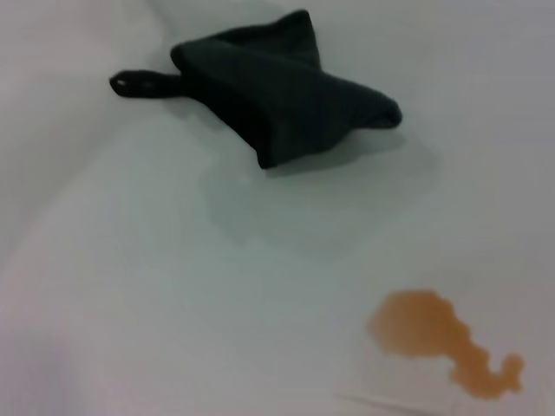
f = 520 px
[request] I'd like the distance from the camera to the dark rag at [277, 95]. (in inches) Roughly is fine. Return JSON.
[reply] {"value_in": 11}
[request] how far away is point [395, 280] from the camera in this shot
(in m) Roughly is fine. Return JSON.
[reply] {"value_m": 0.26}
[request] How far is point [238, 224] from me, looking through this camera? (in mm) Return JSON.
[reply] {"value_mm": 272}
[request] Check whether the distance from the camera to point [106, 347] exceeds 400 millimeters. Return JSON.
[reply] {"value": false}
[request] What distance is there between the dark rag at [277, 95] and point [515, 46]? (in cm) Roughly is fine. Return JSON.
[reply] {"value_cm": 16}
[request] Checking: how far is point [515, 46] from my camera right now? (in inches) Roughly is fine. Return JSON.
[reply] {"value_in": 13}
